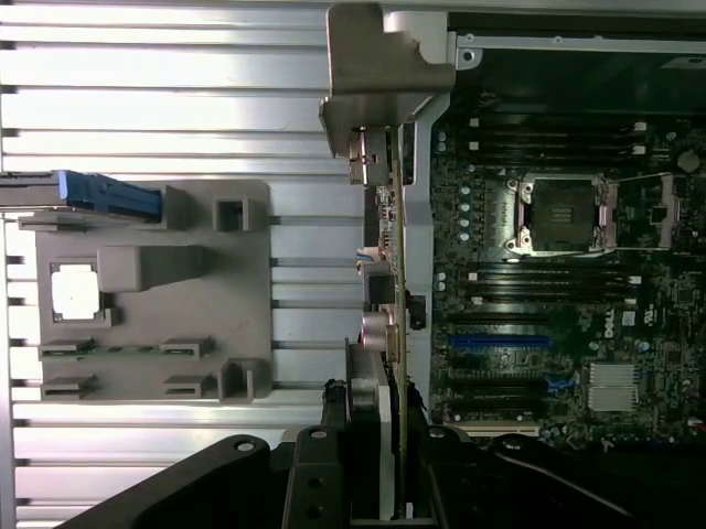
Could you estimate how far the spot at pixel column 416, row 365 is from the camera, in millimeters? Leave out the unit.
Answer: 249
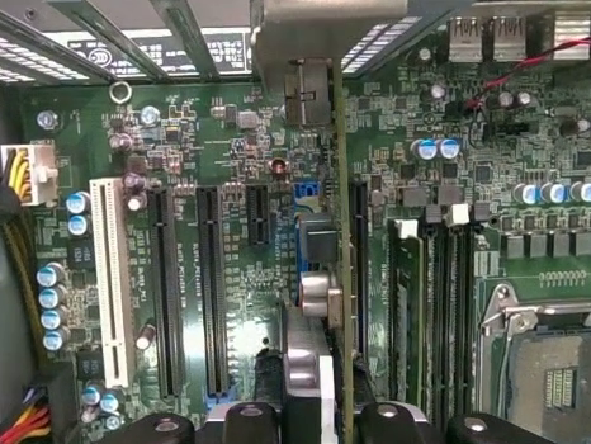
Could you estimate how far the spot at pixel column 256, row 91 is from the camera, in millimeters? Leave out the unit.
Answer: 206
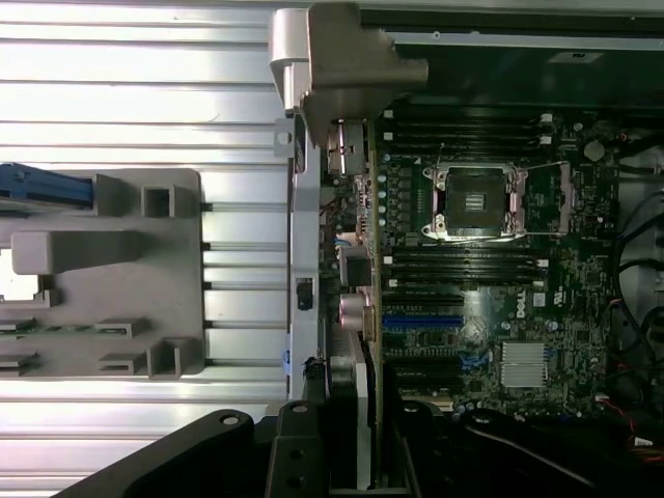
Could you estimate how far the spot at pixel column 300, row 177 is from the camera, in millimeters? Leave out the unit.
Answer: 257
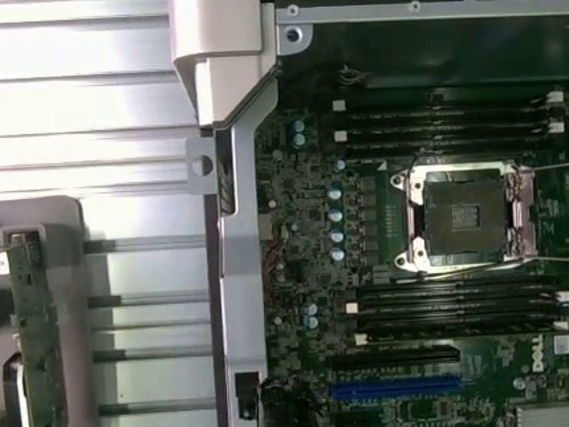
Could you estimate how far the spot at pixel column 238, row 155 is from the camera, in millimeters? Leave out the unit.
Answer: 226
